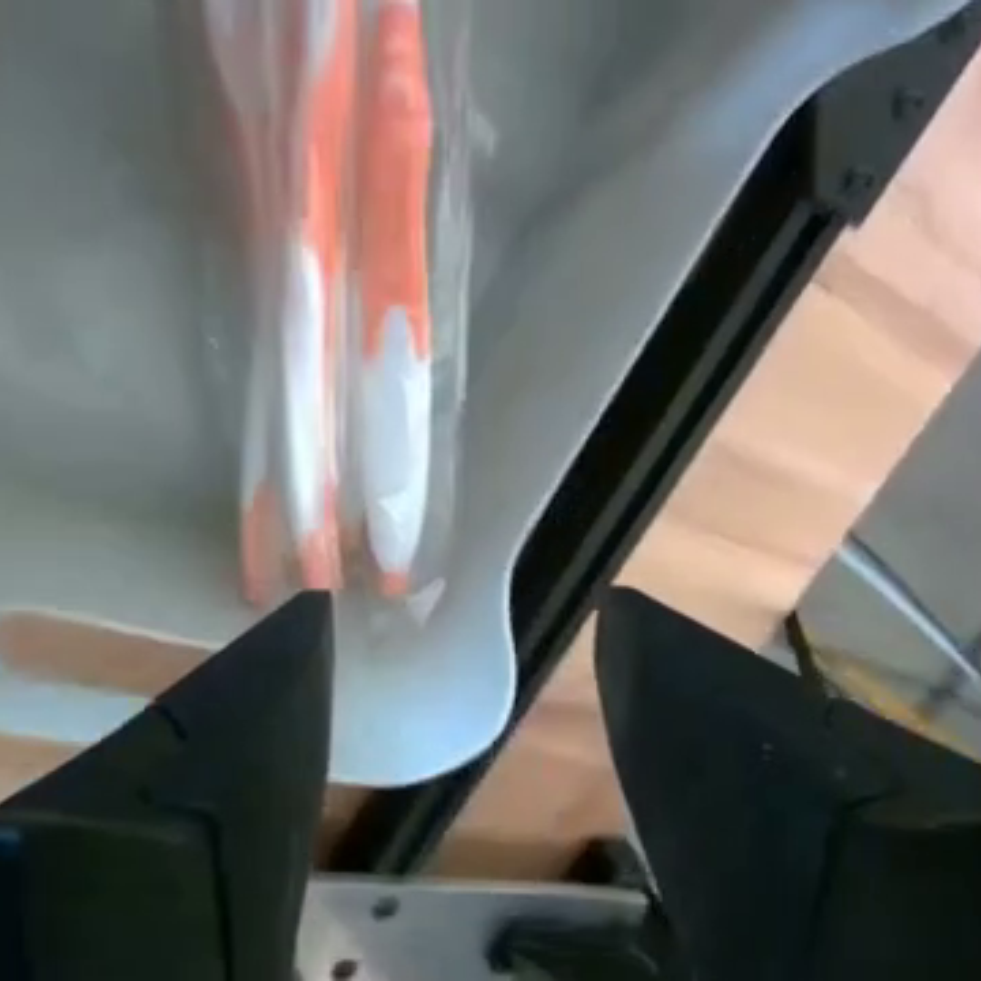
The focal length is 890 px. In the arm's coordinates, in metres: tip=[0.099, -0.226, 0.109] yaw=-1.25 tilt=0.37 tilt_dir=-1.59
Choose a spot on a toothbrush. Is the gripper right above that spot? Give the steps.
Toothbrush: at (396, 113)
Going straight down, the gripper lands at: (333, 423)
Offset right in the image ≈ 0.013 m
Offset up in the image ≈ 0.053 m
Image right, in the arm's axes = (cos(yaw), sin(yaw)) = (cos(-1.25), sin(-1.25)) = (0.315, -0.949)
Image up, in the arm's axes = (-sin(yaw), cos(yaw)) = (0.949, 0.315)
Move = offset right · image right + offset up · image up = 0.013 · (0.315, -0.949) + 0.053 · (0.949, 0.315) = (0.054, 0.004) m
Target = tip + move = (0.099, -0.226) + (0.054, 0.004) = (0.153, -0.222) m
Distance to move = √(0.054² + 0.004²) = 0.054 m
Lined up (within 0.02 m)? 0.054 ≥ 0.02, so no
